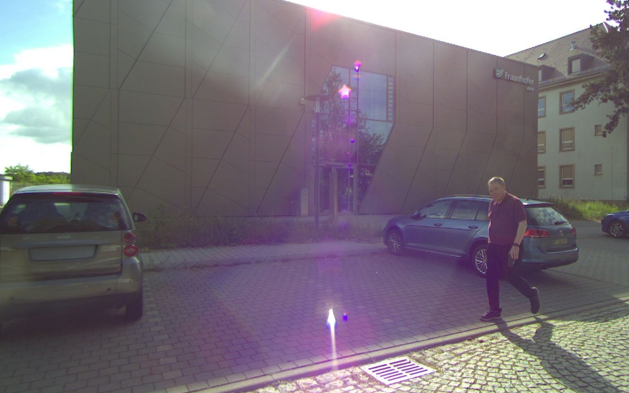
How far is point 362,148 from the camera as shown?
46462mm

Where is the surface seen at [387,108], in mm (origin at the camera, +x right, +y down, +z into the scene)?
(4066, -4651, 22218)

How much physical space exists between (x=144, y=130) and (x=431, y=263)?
13131 millimetres

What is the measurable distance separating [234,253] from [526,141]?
2497 centimetres

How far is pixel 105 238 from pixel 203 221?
6655mm

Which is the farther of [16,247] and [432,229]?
[432,229]

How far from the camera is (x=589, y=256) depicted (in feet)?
30.8

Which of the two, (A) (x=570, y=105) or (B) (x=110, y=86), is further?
(A) (x=570, y=105)

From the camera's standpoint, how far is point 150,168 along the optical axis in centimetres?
1711

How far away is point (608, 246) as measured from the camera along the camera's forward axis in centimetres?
1112

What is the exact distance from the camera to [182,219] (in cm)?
1136

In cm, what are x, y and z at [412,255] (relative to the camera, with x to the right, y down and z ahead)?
(229, 133, 934)

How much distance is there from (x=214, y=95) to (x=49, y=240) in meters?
14.6

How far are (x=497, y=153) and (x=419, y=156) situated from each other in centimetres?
669

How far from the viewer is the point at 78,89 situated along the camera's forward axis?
52.5ft

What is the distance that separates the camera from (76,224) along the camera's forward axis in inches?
187

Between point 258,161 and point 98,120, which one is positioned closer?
point 98,120

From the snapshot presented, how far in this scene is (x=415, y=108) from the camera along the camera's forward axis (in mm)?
23111

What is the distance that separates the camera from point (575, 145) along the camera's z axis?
36.5m

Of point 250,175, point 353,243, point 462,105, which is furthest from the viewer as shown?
point 462,105

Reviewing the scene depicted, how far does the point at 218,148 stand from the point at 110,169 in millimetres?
4203

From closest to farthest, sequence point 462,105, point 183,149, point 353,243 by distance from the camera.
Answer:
point 353,243
point 183,149
point 462,105

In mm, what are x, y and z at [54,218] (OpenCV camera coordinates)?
(-2783, 222, 4638)
